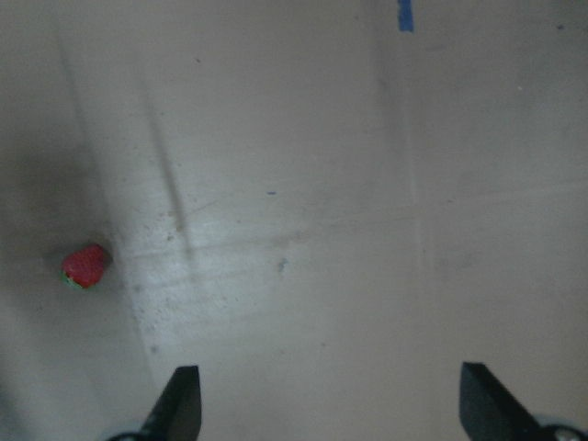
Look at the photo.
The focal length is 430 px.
lens-to-point at (518,353) distance:
0.36 m
sensor-to-point at (262,193) distance:
0.33 m
the point at (405,243) camera depth:
0.33 m
viewer distance to the point at (15,353):
0.37 m
depth of the point at (454,330):
0.35 m
